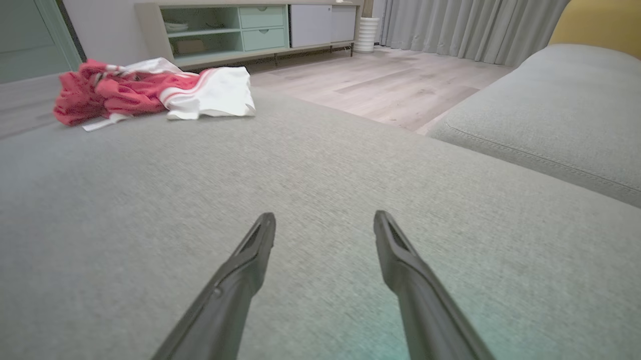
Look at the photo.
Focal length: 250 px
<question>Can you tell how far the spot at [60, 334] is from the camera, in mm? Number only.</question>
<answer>121</answer>
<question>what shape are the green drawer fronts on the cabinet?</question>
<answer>rectangular</answer>
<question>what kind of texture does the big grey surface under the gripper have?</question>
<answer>soft woven fabric</answer>
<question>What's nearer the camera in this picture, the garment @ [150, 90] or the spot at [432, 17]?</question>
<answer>garment @ [150, 90]</answer>
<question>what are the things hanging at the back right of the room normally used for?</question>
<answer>covering a window</answer>
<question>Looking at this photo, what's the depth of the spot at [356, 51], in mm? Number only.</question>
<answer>2972</answer>
